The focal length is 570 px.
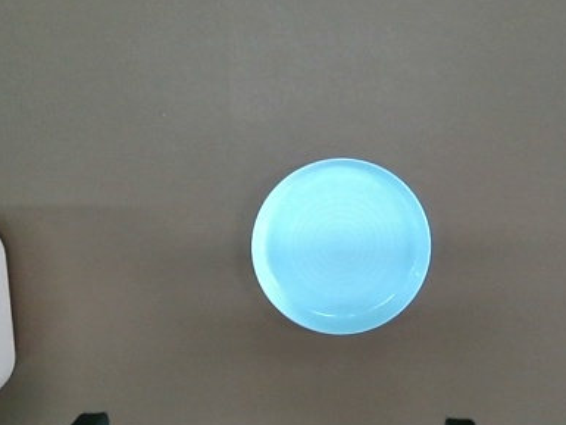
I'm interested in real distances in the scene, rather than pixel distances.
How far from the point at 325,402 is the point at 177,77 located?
1.258 ft

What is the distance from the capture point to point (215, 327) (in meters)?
0.622

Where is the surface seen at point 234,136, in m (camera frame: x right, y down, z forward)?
(-0.049, -0.079, 0.597)

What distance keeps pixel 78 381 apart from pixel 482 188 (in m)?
0.487

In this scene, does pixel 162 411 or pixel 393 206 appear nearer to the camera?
pixel 393 206

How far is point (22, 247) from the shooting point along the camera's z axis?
0.623m

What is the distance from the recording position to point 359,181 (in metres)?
0.591

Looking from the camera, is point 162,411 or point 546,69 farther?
point 162,411

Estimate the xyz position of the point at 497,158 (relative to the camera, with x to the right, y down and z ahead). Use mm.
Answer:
(225, -57, 584)

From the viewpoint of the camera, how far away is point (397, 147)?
23.18 inches

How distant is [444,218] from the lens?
23.40 inches

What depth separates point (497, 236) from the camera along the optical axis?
0.593 m

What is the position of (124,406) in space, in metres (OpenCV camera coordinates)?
(-0.176, 0.216, 0.639)

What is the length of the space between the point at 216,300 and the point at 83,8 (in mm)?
330

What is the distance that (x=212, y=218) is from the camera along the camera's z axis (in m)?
0.608

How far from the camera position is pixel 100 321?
2.061ft

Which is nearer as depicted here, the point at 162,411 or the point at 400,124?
the point at 400,124

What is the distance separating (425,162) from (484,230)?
97 mm

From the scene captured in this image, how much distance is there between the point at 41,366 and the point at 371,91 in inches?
18.31

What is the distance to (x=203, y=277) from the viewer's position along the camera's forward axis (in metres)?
0.616

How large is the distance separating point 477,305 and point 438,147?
0.176 metres
